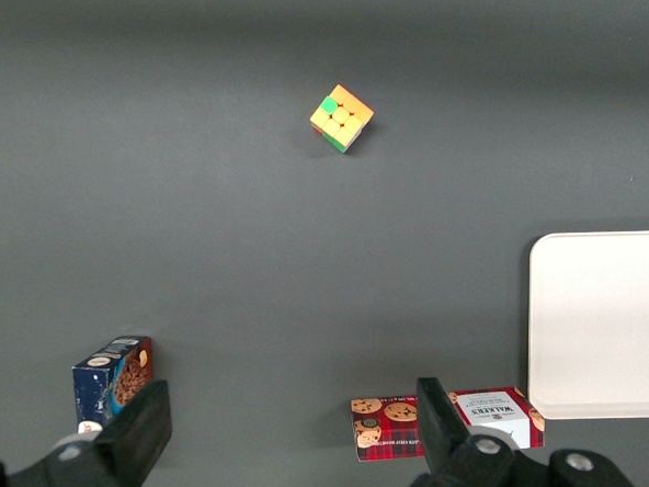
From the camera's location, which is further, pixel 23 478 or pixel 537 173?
pixel 537 173

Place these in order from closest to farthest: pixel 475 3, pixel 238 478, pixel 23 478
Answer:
pixel 23 478
pixel 475 3
pixel 238 478

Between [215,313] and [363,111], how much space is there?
34.2 cm

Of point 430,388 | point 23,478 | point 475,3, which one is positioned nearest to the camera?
point 23,478

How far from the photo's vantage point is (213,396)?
2.019 feet

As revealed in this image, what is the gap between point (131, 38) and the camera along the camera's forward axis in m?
0.575

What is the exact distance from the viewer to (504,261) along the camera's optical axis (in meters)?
0.599

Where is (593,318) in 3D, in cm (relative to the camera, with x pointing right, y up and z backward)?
(38.2, -10.7, -60.3)

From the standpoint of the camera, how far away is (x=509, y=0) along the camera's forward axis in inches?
22.45

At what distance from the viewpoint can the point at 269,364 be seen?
611 mm

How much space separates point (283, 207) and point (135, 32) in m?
0.312

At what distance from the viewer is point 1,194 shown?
0.592m

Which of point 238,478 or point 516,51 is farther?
point 238,478

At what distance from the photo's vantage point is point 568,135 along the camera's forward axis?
23.02 inches

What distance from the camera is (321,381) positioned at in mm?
613

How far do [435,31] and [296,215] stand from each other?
1.027ft

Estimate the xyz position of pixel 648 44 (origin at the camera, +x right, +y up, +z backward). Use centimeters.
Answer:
(43.6, 26.8, -57.5)

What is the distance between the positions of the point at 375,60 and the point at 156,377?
545mm

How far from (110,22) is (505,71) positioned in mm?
543

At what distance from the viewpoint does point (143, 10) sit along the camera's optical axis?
22.52 inches

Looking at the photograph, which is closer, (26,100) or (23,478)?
(23,478)

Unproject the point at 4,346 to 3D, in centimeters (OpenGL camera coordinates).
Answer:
(-46.4, -14.9, -60.9)

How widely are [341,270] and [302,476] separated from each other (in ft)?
1.027
